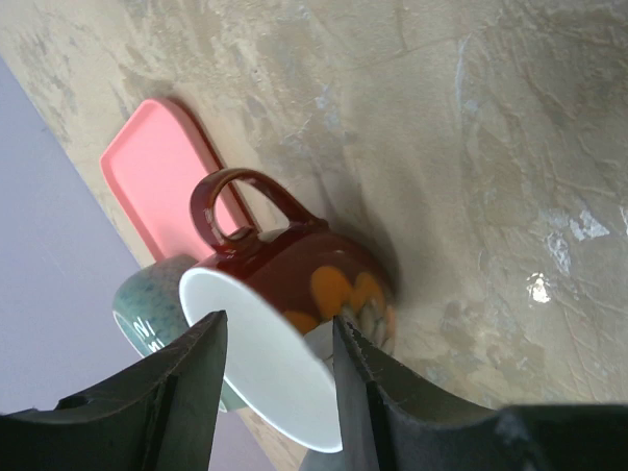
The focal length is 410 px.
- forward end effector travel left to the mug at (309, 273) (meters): 0.032
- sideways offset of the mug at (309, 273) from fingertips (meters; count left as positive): -0.012
